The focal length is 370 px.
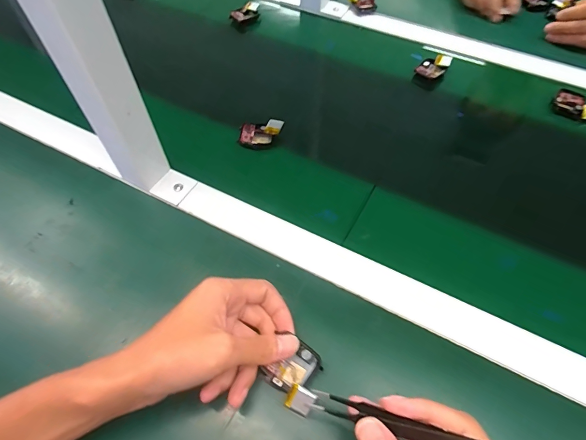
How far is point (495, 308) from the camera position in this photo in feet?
1.17

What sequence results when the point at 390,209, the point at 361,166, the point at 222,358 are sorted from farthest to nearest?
the point at 361,166 → the point at 390,209 → the point at 222,358

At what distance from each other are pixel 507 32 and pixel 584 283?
464mm

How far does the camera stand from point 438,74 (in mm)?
533

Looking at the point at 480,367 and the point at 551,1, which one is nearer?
the point at 480,367

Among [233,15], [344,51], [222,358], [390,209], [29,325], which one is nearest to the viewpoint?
[222,358]

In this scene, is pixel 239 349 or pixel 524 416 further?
pixel 524 416

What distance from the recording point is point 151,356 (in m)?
0.25

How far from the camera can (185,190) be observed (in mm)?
425

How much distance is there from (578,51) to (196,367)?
0.72 meters

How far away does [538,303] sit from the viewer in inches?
13.54

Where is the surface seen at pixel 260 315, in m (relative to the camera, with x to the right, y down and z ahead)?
(-0.028, 0.082, 0.323)

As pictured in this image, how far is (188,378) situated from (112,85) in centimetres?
25.1

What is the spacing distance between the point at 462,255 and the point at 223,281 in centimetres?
24.6

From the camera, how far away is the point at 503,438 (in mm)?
296

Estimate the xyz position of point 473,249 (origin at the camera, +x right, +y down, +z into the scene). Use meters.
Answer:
(0.187, 0.031, 0.388)

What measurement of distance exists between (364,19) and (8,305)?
0.63 m

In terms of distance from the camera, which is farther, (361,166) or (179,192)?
(361,166)

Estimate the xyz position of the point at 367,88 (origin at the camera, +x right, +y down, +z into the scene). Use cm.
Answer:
(15.7, -27.6, 77.9)

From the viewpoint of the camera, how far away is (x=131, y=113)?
1.161 ft

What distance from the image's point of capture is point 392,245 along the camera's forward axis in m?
0.40

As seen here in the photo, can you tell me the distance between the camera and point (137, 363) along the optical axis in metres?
0.25

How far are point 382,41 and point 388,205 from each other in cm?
40.8
